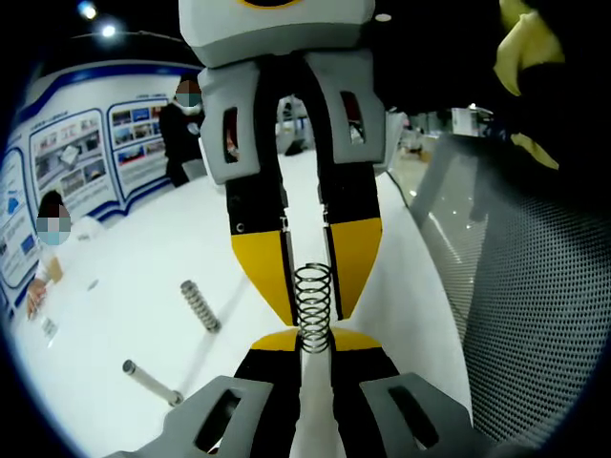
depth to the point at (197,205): 574 mm
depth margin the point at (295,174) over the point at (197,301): 584 mm
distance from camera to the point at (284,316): 84 mm
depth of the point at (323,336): 94 mm
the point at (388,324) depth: 153 mm
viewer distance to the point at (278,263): 77 mm
